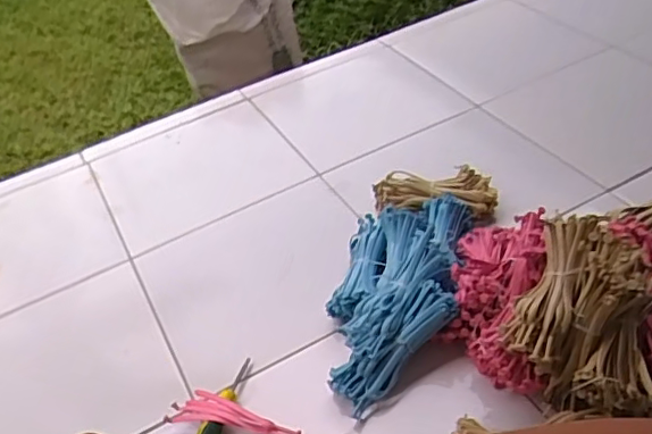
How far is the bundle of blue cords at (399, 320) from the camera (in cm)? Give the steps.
Edge pixels: (443, 195), (357, 419)
Real size ≈ 36.7 cm
Size in pixels = sqrt((443 - 357)^2 + (419 - 195)^2) = 240 px
Focal length ≈ 640 px
Depth = focal length * real size / size in pixels = 640 * 36.7 / 240 = 97.9 cm
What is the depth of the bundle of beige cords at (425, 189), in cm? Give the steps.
Edge pixels: (372, 186), (498, 195)
Real size ≈ 22.7 cm
Size in pixels = sqrt((498 - 372)^2 + (195 - 186)^2) = 126 px
Depth = focal length * real size / size in pixels = 640 * 22.7 / 126 = 115.3 cm
